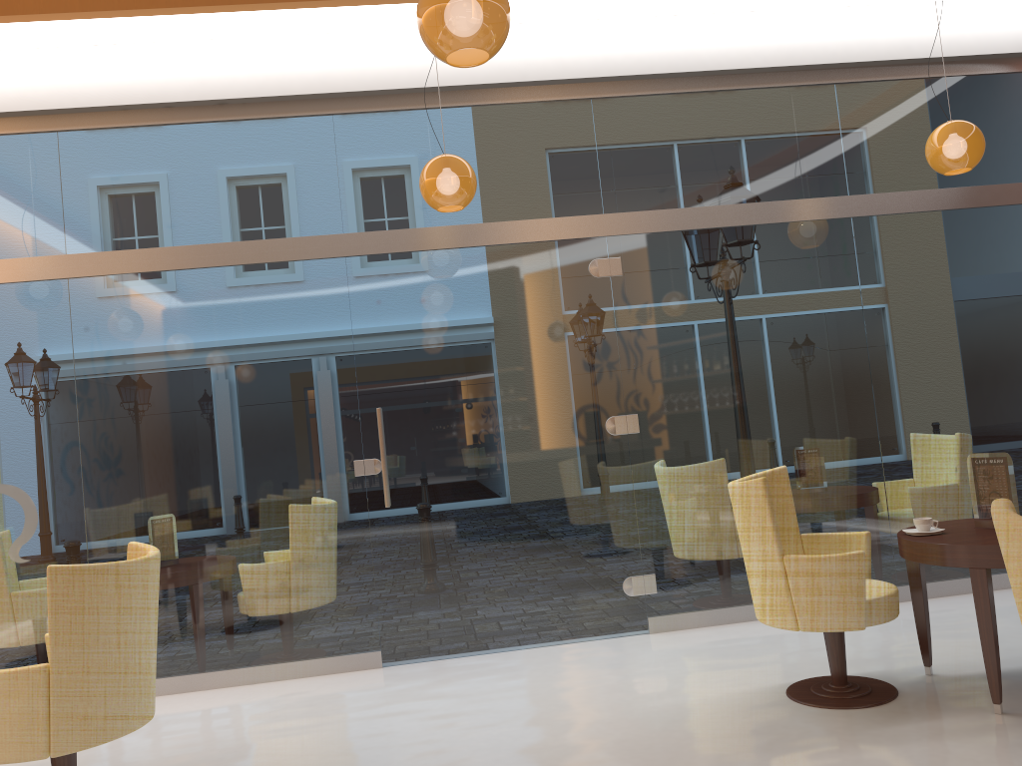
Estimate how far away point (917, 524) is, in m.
3.949
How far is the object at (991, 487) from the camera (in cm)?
394.0
